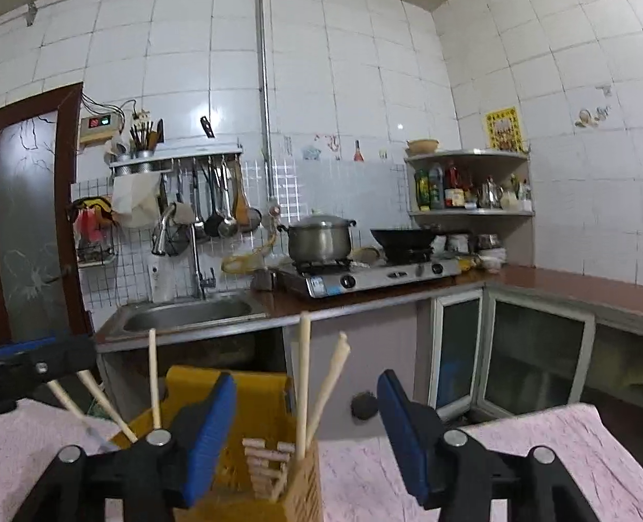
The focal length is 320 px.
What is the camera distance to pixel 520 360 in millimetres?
1127

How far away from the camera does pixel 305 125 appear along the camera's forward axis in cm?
152.7

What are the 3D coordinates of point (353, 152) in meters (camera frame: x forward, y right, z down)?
(1.644, 0.175, -0.585)

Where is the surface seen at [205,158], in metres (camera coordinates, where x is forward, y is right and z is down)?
(1.280, -0.499, -0.456)

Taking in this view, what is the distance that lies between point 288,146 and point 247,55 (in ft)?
1.853

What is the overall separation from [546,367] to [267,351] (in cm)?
110.3

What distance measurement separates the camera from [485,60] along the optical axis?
61.90 inches

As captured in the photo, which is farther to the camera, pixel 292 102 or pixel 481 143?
pixel 481 143

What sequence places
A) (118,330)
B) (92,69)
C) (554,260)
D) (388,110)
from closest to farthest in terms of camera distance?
(118,330)
(92,69)
(554,260)
(388,110)

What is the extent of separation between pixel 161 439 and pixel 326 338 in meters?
1.010

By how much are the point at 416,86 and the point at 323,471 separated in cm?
213.2

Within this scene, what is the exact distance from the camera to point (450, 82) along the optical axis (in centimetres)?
191.2

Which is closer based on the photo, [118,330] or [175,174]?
[118,330]

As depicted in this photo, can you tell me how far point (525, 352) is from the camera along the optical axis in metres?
1.104

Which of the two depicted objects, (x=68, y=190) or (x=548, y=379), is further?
(x=68, y=190)

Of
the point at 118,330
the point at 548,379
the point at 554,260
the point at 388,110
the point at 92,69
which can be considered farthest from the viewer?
the point at 388,110

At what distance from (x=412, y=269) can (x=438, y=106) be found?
1.357 m

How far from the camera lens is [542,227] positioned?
1.464m

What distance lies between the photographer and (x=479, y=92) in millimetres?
1704

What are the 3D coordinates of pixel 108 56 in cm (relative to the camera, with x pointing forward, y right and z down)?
(109.1, -104.2, -108.5)

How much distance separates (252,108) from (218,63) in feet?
1.054

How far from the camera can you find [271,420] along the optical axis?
20.8 cm

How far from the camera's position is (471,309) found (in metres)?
1.261
